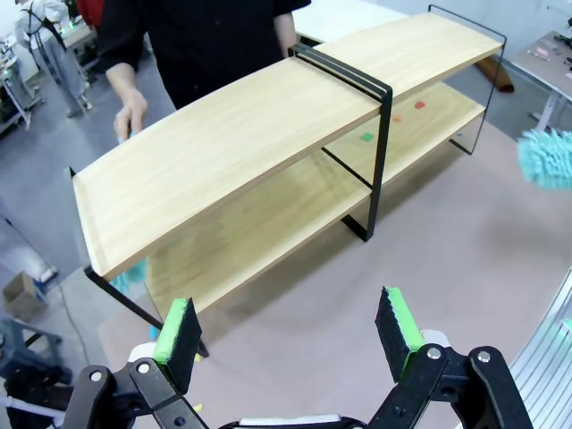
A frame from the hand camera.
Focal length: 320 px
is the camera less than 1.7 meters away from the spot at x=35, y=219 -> no
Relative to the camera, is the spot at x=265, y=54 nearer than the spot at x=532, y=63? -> yes
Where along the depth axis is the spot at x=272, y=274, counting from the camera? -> The spot at x=272, y=274 sits about 0.651 meters away.
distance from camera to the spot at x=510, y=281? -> It's roughly 0.562 meters from the lens.
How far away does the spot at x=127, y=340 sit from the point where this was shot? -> Its depth is about 0.591 meters.
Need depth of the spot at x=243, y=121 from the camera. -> It's roughly 0.404 meters from the lens.
